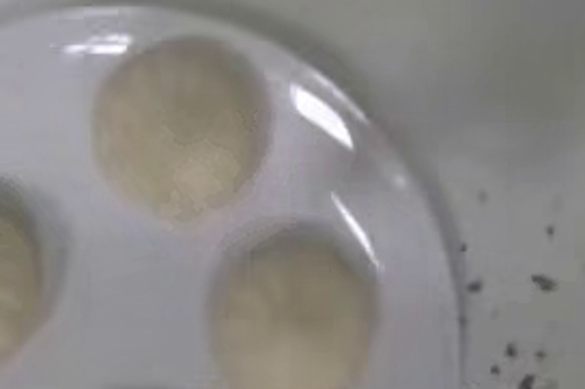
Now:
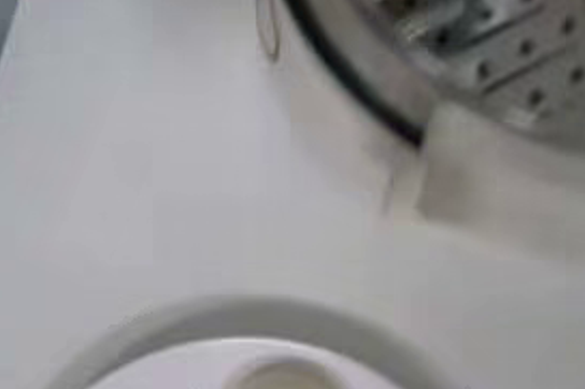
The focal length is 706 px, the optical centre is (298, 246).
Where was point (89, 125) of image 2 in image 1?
out of view
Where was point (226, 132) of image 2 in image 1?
out of view
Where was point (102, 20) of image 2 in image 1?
out of view
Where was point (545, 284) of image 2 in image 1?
out of view
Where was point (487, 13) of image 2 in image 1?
out of view
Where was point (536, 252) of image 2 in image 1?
out of view
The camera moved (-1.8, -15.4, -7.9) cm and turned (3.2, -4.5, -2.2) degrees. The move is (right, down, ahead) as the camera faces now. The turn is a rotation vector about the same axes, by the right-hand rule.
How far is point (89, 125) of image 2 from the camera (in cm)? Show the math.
In image 1: out of view, so can't triangulate
Depth by eye ≈ 45.5 cm
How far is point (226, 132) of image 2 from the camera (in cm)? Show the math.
In image 1: out of view, so can't triangulate
Depth by eye ≈ 46.2 cm
